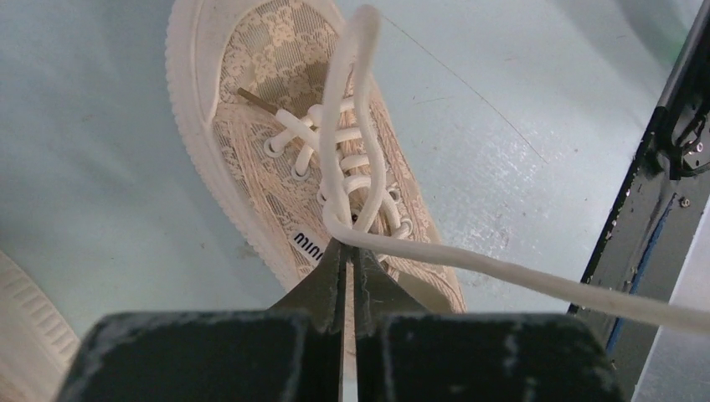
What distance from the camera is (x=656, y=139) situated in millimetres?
349

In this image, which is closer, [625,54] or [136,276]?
[136,276]

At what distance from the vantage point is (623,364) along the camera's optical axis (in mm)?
342

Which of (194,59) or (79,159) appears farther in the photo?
(79,159)

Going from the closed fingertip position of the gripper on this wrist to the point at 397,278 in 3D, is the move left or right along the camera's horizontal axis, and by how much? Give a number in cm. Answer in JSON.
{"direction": "right", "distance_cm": 2.0}

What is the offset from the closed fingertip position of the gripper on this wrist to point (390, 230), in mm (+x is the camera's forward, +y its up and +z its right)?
(13, 5, 17)

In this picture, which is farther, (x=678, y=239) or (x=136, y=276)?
(x=678, y=239)

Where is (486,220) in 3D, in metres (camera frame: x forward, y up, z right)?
(0.272, -0.014, 0.097)

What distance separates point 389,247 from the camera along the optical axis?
0.131 m

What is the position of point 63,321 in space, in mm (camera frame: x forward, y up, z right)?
(169, -56, -139)

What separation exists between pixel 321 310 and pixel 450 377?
0.161 ft

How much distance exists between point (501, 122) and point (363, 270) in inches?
8.52

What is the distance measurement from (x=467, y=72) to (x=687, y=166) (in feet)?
0.905

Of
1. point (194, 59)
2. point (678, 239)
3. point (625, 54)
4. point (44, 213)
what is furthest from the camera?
point (678, 239)

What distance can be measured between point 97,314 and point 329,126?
0.149 m

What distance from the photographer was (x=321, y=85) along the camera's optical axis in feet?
0.569

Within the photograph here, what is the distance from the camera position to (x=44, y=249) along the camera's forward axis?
0.167 meters

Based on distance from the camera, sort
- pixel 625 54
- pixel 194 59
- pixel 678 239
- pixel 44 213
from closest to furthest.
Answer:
pixel 194 59, pixel 44 213, pixel 625 54, pixel 678 239

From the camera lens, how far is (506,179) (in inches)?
10.94

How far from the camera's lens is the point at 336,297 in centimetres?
8.6

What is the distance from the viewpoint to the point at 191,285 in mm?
193

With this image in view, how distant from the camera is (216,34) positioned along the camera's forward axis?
0.145 meters

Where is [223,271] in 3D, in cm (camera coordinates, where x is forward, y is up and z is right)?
(19.9, -3.9, -7.4)

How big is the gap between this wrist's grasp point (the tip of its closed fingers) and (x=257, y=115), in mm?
68

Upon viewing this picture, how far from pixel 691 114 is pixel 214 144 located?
44.4 cm

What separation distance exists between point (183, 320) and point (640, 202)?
16.74 inches

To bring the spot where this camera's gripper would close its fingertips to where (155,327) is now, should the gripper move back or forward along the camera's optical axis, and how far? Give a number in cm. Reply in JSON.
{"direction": "back", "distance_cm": 11.6}
